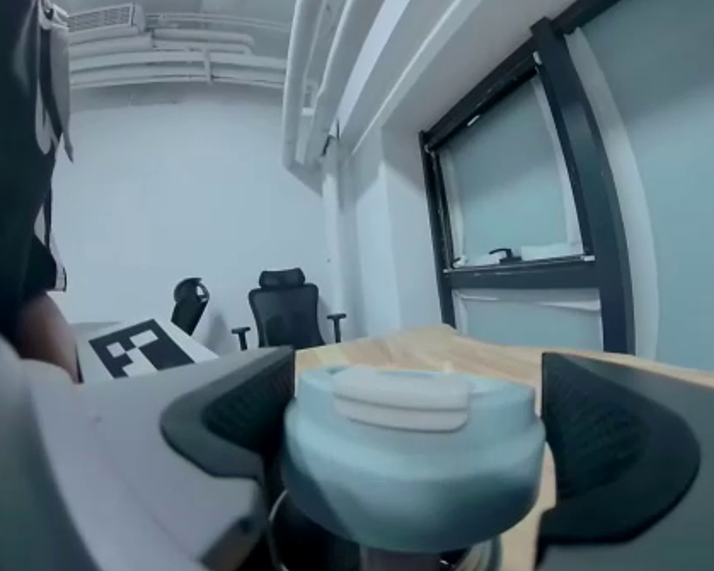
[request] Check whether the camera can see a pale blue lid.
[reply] yes
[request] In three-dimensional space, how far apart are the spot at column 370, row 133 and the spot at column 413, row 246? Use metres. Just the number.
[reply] 0.80
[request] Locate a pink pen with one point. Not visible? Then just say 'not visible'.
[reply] not visible
